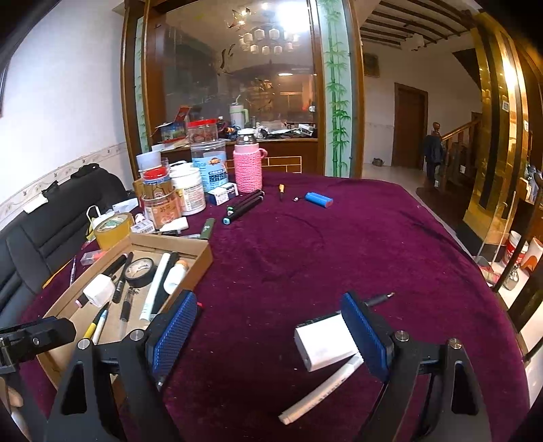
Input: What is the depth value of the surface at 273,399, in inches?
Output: 6 in.
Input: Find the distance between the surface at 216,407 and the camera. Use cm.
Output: 14 cm.
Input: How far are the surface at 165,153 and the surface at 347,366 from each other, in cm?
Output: 157 cm.
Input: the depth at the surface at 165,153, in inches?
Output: 51 in.
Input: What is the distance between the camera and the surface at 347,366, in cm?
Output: 17 cm.
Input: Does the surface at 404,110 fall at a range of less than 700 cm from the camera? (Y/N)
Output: Y.
